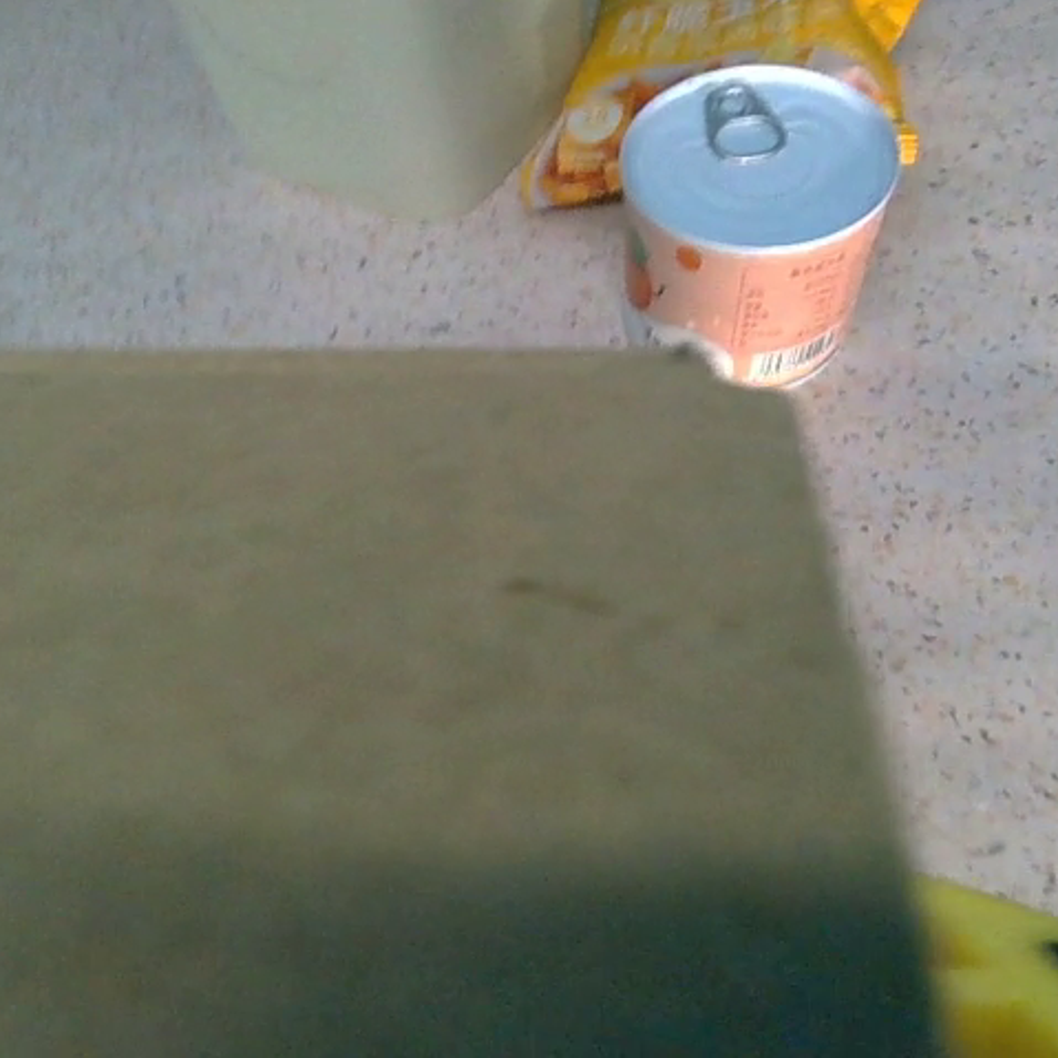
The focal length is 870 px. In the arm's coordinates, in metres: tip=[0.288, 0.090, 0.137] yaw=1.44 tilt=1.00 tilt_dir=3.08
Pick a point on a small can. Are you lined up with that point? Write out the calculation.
Small can: pixel (760, 168)
Spot straight below the gripper: (587, 962)
Offset right in the picture: about 0.059 m
Offset up in the picture: about 0.188 m
Picture right, in the arm's axes = (cos(yaw), sin(yaw)) = (cos(1.44), sin(1.44)) = (0.130, 0.991)
Picture up, in the arm's axes = (-sin(yaw), cos(yaw)) = (-0.991, 0.130)
Move = offset right * picture right + offset up * picture up = 0.059 * (0.130, 0.991) + 0.188 * (-0.991, 0.130) = (-0.179, 0.083) m
Target = tip + move = (0.288, 0.090) + (-0.179, 0.083) = (0.109, 0.173) m
Distance to move = sqrt((-0.179)^2 + 0.083^2) = 0.197 m
Lined up (within 0.02 m)? 0.197 >= 0.02, so no
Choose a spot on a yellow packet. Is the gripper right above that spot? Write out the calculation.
Yellow packet: pixel (652, 43)
Spot straight below the gripper: (587, 962)
Offset right in the picture: about 0.040 m
Offset up in the picture: about 0.304 m
Picture right, in the arm's axes = (cos(yaw), sin(yaw)) = (cos(1.44), sin(1.44)) = (0.130, 0.991)
Picture up, in the arm's axes = (-sin(yaw), cos(yaw)) = (-0.991, 0.130)
Move = offset right * picture right + offset up * picture up = 0.040 * (0.130, 0.991) + 0.304 * (-0.991, 0.130) = (-0.296, 0.079) m
Target = tip + move = (0.288, 0.090) + (-0.296, 0.079) = (-0.008, 0.169) m
Distance to move = sqrt((-0.296)^2 + 0.079^2) = 0.306 m
Lined up (within 0.02 m)? 0.306 >= 0.02, so no
